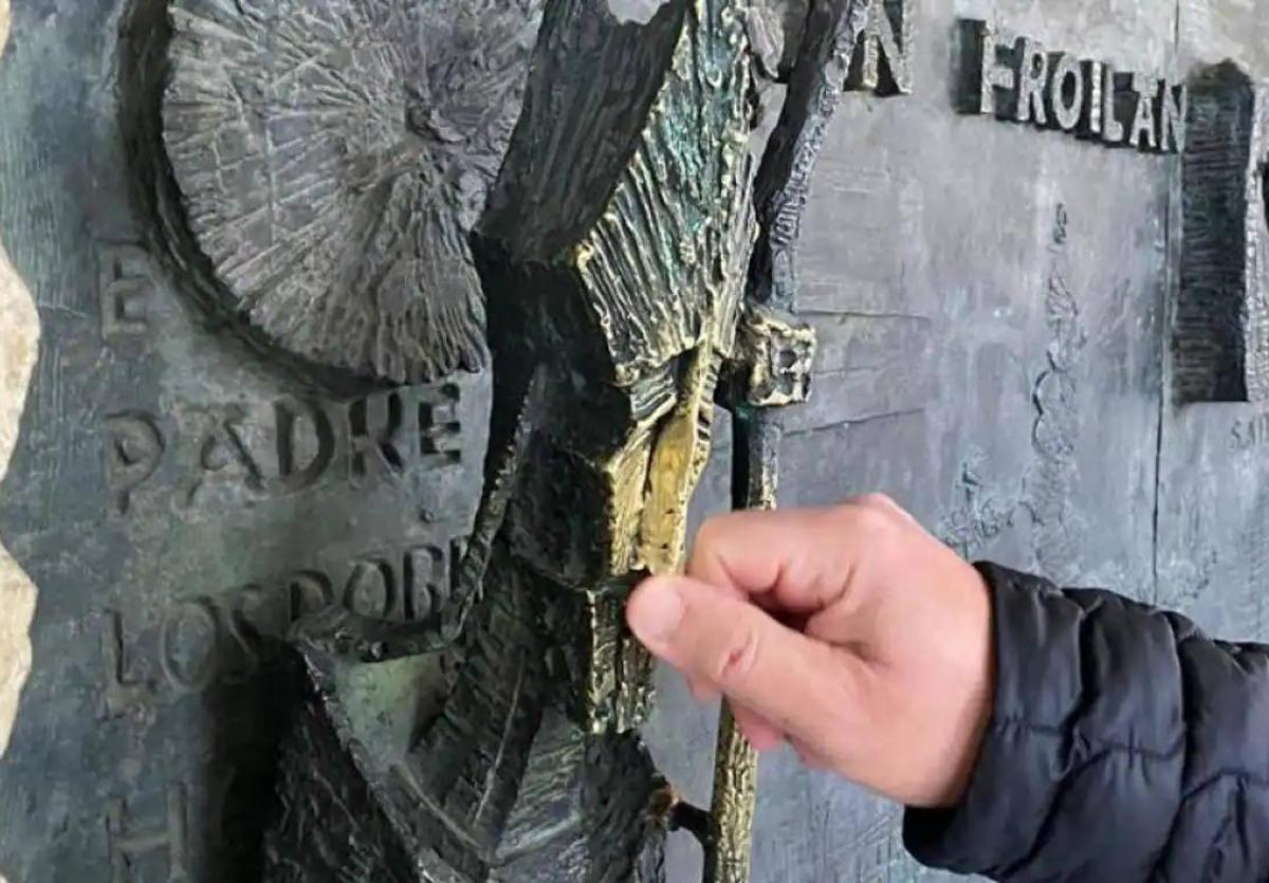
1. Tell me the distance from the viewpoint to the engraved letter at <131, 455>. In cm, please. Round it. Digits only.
81
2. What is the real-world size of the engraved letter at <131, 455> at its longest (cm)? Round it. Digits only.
3
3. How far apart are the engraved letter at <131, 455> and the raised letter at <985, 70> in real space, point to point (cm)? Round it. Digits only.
51
